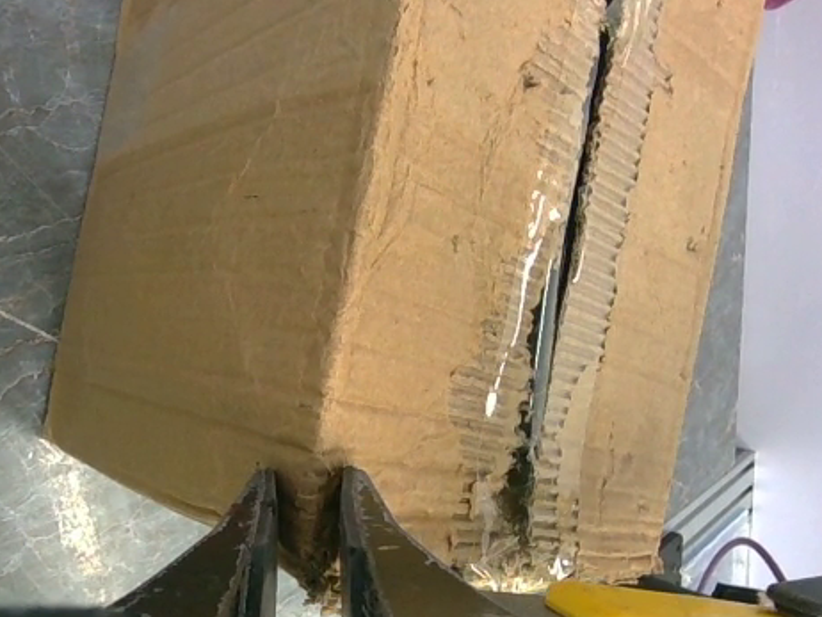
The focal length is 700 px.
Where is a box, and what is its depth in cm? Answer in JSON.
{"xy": [401, 237], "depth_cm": 14.4}
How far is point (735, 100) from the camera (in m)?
0.23
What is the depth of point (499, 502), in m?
0.18
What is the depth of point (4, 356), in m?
0.26
